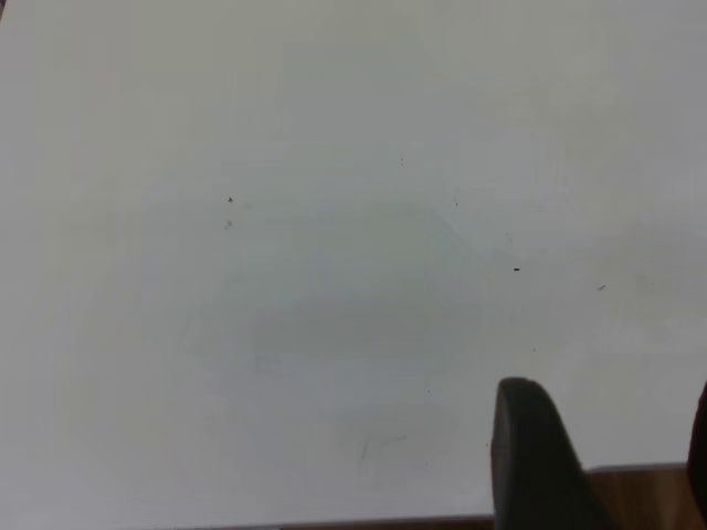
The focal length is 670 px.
What depth does the camera see the spot at x=397, y=152 at? Reply in plain English. Answer: That's 0.519 meters.
How much distance separates the camera from the spot at x=319, y=293? Reply in plain English. Answer: Roughly 0.470 meters from the viewpoint.
How far do you reckon the spot at x=430, y=171 is from the spot at x=518, y=338? Reply in plain English. Answer: 0.144 meters
dist the spot at x=657, y=209 to the spot at x=369, y=287? Reply in plain English. Answer: The distance is about 0.216 meters.
The spot at x=657, y=209 — depth? Reply in plain English. Answer: Approximately 0.491 meters.
Camera distance of the spot at x=518, y=338? Reply in plain English. Answer: About 0.451 meters.
Tell me if the spot at x=430, y=171 is beyond 0.3 meters from the camera. Yes or no? Answer: Yes
